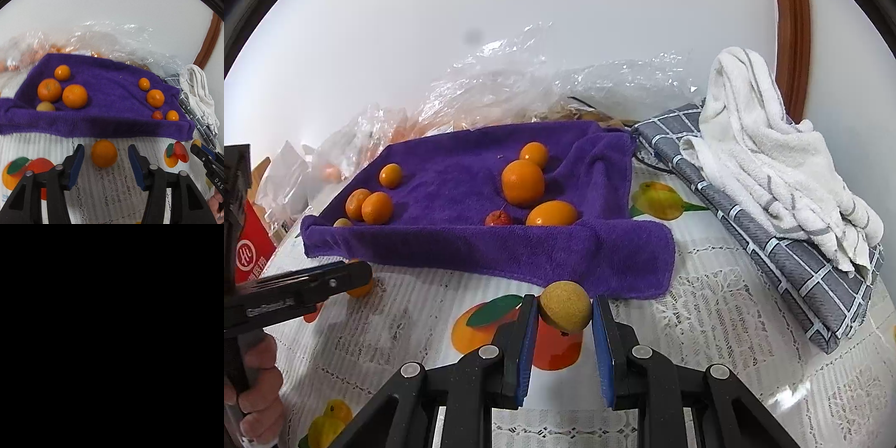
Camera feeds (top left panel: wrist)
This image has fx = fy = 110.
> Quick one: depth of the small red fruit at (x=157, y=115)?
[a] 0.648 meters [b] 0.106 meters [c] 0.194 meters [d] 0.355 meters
[c]
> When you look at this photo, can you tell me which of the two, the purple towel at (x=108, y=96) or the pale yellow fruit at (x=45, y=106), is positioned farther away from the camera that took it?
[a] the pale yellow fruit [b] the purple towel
[b]
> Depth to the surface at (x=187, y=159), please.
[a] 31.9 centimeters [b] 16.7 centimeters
[b]
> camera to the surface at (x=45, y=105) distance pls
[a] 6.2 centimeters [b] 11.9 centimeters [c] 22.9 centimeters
[b]
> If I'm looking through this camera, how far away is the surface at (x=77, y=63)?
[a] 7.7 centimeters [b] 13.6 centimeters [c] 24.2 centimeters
[c]
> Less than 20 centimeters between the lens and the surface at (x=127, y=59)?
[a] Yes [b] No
[b]
